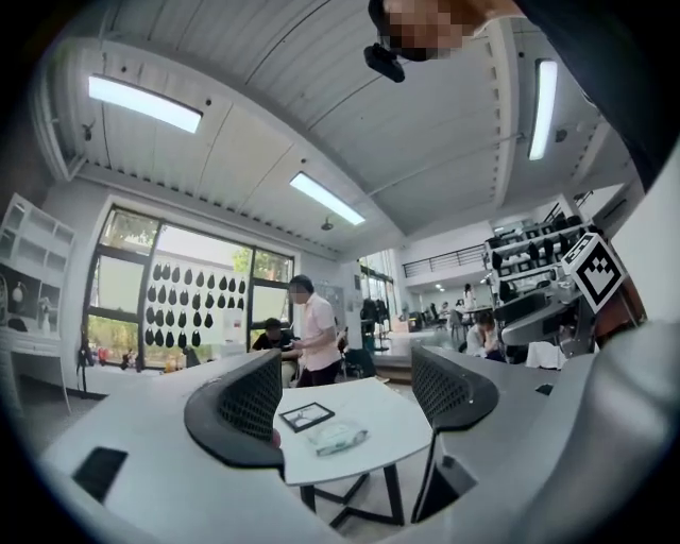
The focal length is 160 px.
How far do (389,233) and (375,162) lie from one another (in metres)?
1.912

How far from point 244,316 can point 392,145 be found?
3.327m

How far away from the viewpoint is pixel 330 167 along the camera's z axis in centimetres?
153.1

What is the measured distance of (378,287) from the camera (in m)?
5.283

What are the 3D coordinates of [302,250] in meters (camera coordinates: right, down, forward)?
(-0.931, -0.479, 3.512)

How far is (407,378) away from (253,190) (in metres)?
3.741

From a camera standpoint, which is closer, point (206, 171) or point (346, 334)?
point (206, 171)

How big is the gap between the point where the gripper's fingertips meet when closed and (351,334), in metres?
3.664

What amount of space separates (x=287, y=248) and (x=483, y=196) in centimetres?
388.8

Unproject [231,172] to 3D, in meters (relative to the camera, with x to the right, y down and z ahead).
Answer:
(-1.400, -1.232, 1.561)

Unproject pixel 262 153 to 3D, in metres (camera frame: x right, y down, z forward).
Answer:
(-0.892, -1.306, 1.422)

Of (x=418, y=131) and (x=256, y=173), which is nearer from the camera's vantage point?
(x=418, y=131)

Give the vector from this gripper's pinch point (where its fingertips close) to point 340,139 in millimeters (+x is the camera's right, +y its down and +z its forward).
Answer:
(-42, -1424, 1276)

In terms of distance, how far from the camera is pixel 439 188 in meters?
2.085

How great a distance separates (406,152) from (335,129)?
852 mm

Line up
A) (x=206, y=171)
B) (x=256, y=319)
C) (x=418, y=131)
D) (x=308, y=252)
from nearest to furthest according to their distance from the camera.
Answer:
(x=418, y=131) < (x=206, y=171) < (x=256, y=319) < (x=308, y=252)

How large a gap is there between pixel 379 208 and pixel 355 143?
103.1 cm

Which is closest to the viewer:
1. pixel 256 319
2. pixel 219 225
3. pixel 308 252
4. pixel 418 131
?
pixel 418 131

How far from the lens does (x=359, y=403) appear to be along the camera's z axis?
0.671m

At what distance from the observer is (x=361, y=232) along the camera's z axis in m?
3.327

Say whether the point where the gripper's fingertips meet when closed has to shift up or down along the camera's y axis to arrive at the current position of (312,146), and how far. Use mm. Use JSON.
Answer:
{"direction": "up", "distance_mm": 1231}

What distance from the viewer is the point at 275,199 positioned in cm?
216.9

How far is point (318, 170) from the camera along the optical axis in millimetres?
1764

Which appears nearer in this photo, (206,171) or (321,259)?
(206,171)

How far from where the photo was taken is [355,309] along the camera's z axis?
433.3cm

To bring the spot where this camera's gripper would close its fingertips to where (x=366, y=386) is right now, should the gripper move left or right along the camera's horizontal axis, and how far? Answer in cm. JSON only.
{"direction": "right", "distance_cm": 13.1}

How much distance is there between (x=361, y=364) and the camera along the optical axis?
6.781 feet
